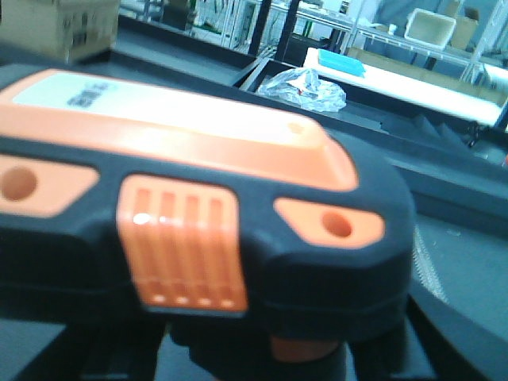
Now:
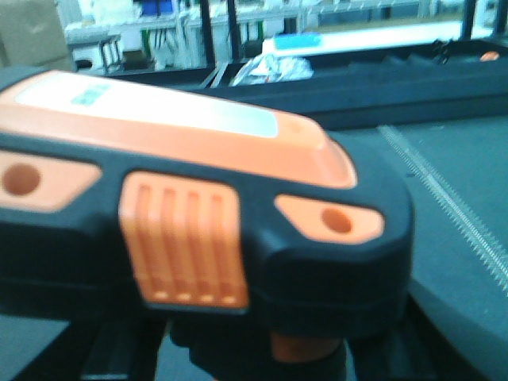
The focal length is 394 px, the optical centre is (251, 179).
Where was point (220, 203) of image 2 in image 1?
moved
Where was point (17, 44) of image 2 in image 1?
out of view
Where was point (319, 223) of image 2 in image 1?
moved
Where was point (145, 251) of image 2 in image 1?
moved
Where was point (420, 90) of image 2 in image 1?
[452, 190]
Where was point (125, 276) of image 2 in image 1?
on the gripper
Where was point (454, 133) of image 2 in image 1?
[467, 246]
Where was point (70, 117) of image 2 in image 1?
moved
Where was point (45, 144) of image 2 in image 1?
moved
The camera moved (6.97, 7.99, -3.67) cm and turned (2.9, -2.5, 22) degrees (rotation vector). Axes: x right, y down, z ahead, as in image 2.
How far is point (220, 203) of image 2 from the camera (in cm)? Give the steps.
In image 1: it moved, so can't triangulate
Estimated depth ≈ 7.1 cm
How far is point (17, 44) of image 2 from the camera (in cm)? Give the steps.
In image 1: out of view, so can't triangulate
Estimated depth ≈ 91.9 cm
